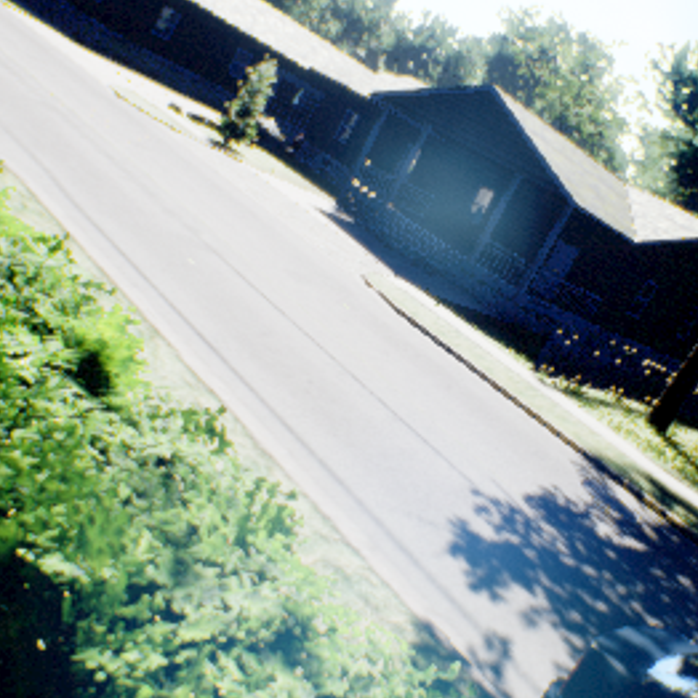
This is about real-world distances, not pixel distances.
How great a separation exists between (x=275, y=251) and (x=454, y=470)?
910cm

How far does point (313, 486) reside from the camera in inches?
352

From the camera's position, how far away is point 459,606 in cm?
804

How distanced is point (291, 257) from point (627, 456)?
8.62 metres

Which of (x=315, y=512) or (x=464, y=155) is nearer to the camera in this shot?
(x=315, y=512)

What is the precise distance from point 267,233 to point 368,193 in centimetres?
1349

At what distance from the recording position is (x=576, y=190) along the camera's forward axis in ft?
90.7

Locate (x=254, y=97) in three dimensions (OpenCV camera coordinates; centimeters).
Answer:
(-352, -983, 3358)

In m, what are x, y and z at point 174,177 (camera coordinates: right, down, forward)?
(-4.17, -4.24, 21.45)

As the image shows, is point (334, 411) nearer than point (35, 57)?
Yes

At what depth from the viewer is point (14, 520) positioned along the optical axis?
11.2ft

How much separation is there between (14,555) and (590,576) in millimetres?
8413

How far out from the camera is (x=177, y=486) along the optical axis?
396 cm

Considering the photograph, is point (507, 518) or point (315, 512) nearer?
point (315, 512)

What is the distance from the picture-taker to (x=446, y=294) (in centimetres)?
2698

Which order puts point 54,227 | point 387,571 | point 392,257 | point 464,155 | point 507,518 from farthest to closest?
point 464,155 > point 392,257 > point 54,227 > point 507,518 > point 387,571

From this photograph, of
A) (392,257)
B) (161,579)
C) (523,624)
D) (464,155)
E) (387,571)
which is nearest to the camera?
(161,579)

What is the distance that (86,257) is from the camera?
38.9 ft

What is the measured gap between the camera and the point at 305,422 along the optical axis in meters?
10.5

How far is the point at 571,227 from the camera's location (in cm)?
3265

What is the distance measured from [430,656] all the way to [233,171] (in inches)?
889

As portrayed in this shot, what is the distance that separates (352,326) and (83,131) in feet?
29.8

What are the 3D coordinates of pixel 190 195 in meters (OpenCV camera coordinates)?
(-3.58, -3.58, 20.26)
